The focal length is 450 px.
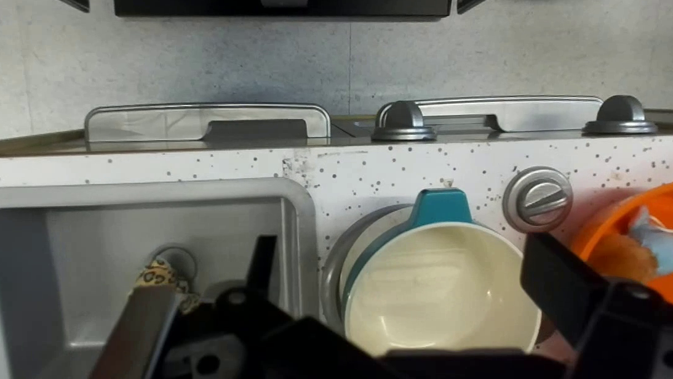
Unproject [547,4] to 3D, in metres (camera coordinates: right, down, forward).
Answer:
(0.416, -0.366, 0.909)

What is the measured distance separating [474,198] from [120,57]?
764mm

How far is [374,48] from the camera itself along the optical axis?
89.4cm

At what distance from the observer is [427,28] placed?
2.940 ft

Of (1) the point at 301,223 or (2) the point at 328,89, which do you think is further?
(2) the point at 328,89

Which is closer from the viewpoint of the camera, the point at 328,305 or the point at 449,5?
the point at 328,305

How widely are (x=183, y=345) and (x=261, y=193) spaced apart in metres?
0.238

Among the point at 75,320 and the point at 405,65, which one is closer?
the point at 75,320

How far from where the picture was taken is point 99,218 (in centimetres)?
40.6

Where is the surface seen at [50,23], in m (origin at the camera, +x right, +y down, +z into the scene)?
(-0.528, -0.307, 0.829)

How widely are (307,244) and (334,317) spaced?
0.062 meters

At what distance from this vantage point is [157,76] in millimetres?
865

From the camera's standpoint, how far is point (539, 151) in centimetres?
34.8

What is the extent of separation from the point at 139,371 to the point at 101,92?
0.906 m

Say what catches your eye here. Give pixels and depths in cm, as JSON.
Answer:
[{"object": "bowl", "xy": [438, 284], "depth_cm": 32.0}, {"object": "stove knob", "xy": [538, 199], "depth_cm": 34.5}]

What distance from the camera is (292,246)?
387 millimetres

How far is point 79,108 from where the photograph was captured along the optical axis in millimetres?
864

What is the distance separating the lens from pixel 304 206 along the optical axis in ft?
1.129
